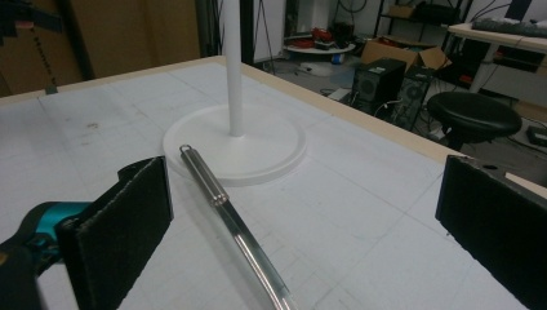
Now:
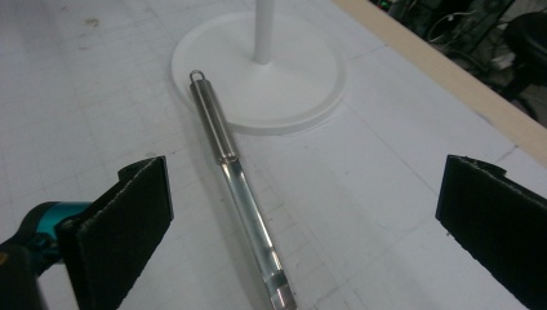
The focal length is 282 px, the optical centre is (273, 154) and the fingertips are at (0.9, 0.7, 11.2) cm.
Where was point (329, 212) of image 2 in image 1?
[311, 233]
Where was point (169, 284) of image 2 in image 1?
out of view
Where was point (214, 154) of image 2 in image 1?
[207, 198]
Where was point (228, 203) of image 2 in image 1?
[224, 238]
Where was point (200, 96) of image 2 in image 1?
[190, 160]
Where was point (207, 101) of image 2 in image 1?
[195, 162]
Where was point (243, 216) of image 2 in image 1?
[241, 242]
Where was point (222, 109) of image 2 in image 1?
[209, 168]
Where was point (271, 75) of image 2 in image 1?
[246, 143]
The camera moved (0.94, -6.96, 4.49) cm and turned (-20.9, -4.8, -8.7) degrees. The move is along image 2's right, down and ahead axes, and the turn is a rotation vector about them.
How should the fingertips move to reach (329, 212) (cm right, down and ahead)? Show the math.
In image 1: (311, 233)
Lens distortion: small
Corrected for the turn = (311, 233) rotated by (20.9, 4.8, 8.7) degrees = (329, 135)
Shift in y = 135 − 212 = -77 px
Pixels from centre = 135 − 154 = -19 px
Depth = (focal length × move down − pixels from centre × move ahead) / shift = (282 × (-6.96) − (-19) × 4.49) / (-77) = (-1962.72 − (-85.31)) / (-77) = -1877.41 / (-77) = 24.4 cm
Right of the camera = (x − centre x) × depth / focal length = (329 − 273) × 24.4 / 282 = 4.8 cm
Down from the camera = (y − centre y) × depth / focal length = (212 − 154) × 24.4 / 282 = 5.0 cm
Offset = (right, down, depth) − fingertips = (4.8, 5.0, 24.4) − (0.9, 0.7, 11.2) = (3.9, 4.3, 13.2) cm
If I closed now, would that point be between the fingertips? no
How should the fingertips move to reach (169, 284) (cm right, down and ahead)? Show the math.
In image 1: out of view, so can't triangulate
Depth ≈ 20.3 cm
Right of the camera = (x − centre x) × depth / focal length = (169 − 273) × 20.3 / 282 = -7.5 cm
Down from the camera = (y − centre y) × depth / focal length = (284 − 154) × 20.3 / 282 = 9.4 cm
Offset = (right, down, depth) − fingertips = (-7.5, 9.4, 20.3) − (0.9, 0.7, 11.2) = (-8.4, 8.7, 9.1) cm
If I closed now, would that point be between the fingertips? no
